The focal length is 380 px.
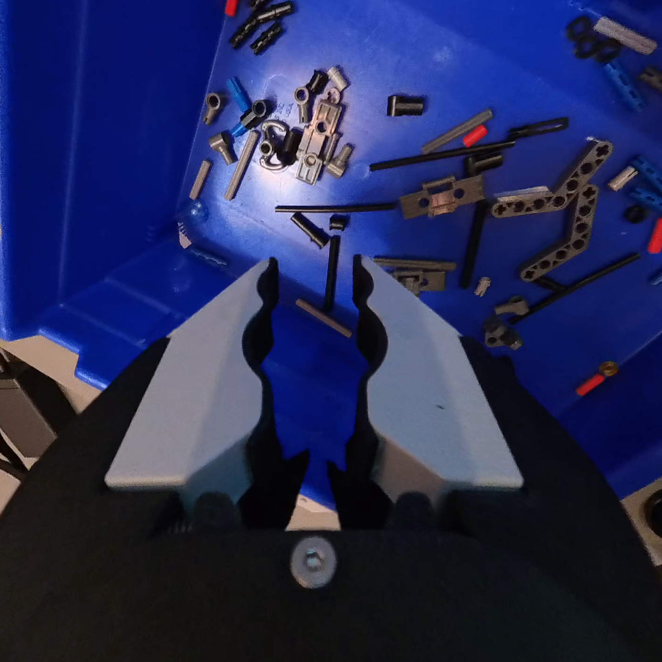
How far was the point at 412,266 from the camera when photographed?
0.663 feet

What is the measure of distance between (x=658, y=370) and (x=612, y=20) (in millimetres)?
159

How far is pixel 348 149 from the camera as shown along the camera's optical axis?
175 millimetres

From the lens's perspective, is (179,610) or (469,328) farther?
(469,328)

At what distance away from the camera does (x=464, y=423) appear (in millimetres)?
75

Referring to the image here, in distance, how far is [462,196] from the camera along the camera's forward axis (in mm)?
176

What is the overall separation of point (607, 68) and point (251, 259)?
185mm

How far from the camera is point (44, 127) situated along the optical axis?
11.2 centimetres

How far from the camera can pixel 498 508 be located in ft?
0.21

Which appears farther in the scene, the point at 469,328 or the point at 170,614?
the point at 469,328

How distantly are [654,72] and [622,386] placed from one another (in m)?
0.15

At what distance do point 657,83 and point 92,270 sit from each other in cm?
25.1

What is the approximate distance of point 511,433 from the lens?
73 millimetres

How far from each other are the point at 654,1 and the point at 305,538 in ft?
0.61

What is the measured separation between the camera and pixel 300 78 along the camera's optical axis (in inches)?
6.52

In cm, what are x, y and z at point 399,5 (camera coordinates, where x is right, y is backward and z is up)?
(2.8, -14.5, 13.5)

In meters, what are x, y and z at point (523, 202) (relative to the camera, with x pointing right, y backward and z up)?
(0.088, -0.173, 0.061)

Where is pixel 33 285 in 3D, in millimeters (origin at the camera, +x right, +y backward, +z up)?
(-120, -145, 19)

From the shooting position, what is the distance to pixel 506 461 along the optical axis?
0.07m

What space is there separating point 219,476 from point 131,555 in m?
0.02
